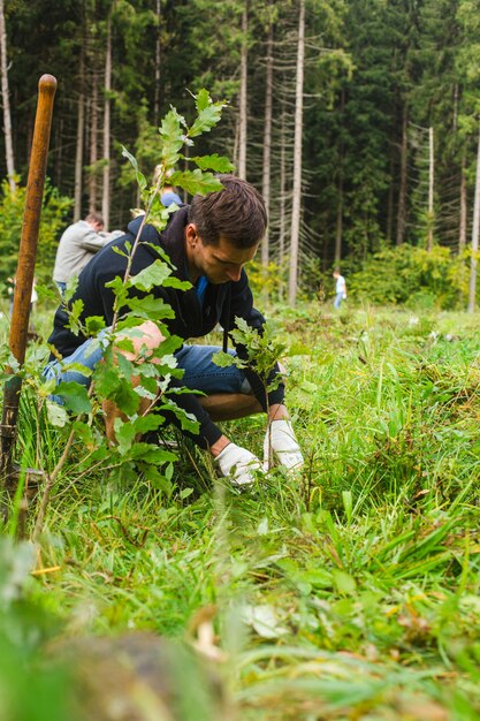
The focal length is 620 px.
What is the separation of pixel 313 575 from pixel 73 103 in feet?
84.4

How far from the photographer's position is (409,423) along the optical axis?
7.66 feet

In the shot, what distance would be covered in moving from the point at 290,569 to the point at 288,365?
1766 mm

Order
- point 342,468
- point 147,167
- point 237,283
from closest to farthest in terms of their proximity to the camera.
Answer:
1. point 342,468
2. point 237,283
3. point 147,167

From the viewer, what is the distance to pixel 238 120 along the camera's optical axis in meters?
21.5

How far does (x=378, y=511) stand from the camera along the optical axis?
6.46ft

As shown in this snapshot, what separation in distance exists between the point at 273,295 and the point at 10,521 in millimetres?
14489

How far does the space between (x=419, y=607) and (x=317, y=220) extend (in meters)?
30.2

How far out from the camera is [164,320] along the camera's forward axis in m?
2.60

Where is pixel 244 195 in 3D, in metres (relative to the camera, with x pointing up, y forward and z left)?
(0.64, 2.40, -0.02)

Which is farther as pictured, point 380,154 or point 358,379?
point 380,154

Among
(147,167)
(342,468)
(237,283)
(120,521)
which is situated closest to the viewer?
(120,521)

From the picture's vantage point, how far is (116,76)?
21.5 metres

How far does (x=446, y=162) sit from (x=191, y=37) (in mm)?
13734

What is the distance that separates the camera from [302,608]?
4.09 feet

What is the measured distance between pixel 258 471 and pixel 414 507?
1.82ft

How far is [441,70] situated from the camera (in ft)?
93.2

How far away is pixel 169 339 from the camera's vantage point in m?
1.73

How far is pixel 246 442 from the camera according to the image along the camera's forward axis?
2996 mm

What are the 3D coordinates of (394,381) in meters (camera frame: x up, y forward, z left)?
(-0.10, 2.96, -0.74)

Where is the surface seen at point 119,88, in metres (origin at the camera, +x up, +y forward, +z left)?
(9.91, 22.41, 4.40)

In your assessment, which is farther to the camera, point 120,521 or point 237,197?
point 237,197

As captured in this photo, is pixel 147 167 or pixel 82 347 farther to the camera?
pixel 147 167
